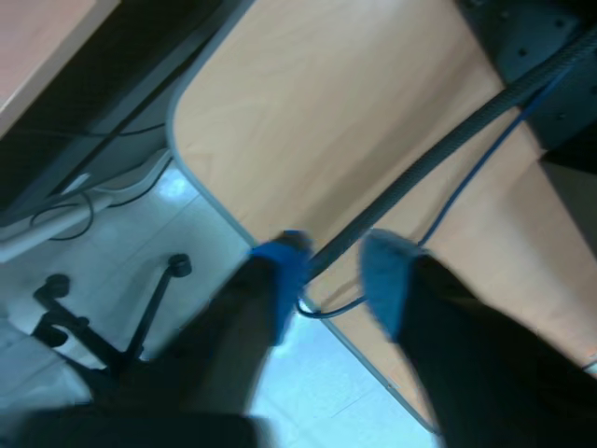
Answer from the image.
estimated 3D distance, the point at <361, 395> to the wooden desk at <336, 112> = 117.9 centimeters
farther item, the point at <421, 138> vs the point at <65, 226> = The point at <65, 226>
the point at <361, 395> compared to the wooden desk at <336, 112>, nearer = The wooden desk at <336, 112>
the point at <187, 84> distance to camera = 27.8 centimeters
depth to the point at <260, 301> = 10.5 centimeters
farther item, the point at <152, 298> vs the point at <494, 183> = The point at <152, 298>
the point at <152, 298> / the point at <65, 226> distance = 30.8 centimeters
